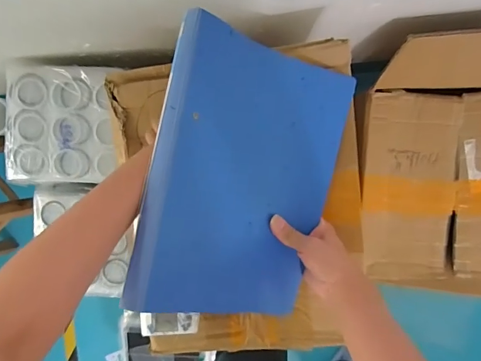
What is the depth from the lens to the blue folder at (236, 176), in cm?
45.0
